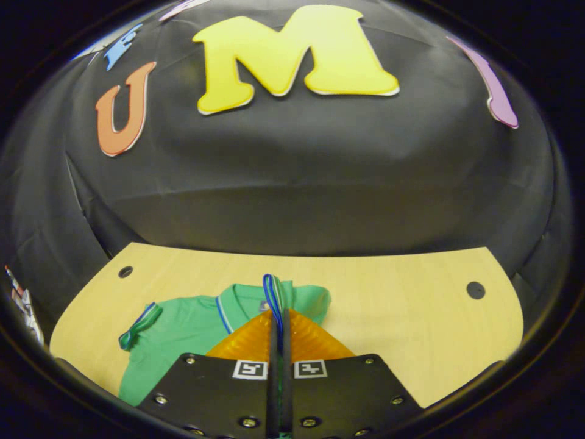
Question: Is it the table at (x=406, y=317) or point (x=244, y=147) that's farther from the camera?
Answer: Point (x=244, y=147)

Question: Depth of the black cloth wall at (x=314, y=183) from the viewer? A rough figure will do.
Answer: 32 centimeters

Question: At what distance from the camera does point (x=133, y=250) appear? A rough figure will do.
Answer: 47 centimeters

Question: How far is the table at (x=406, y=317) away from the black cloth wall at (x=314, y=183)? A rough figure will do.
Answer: 30 centimeters

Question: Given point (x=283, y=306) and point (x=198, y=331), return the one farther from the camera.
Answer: Point (x=198, y=331)

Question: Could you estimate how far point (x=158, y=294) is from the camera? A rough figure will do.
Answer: 31 centimeters

